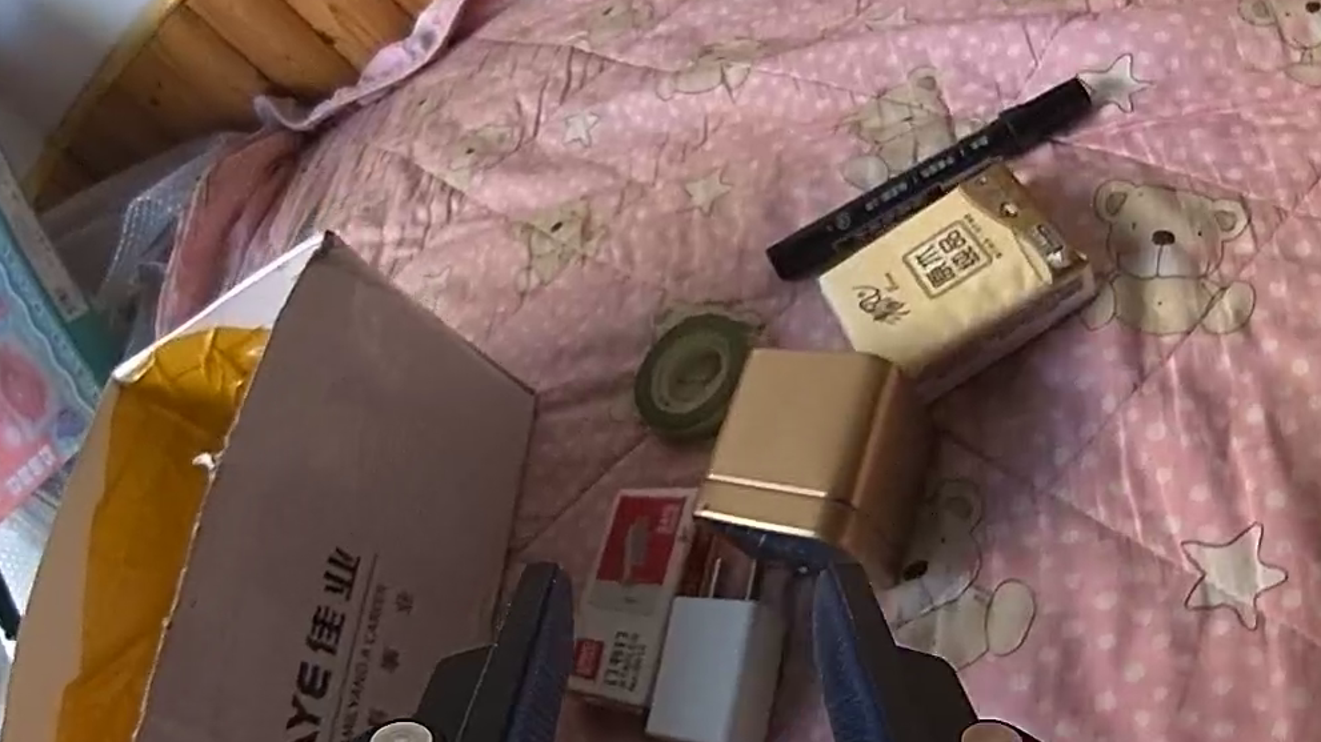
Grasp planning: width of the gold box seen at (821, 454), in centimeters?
5.6
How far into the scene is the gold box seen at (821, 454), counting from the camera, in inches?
8.0
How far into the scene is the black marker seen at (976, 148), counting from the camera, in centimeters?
27.0
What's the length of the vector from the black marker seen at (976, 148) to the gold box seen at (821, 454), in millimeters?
138
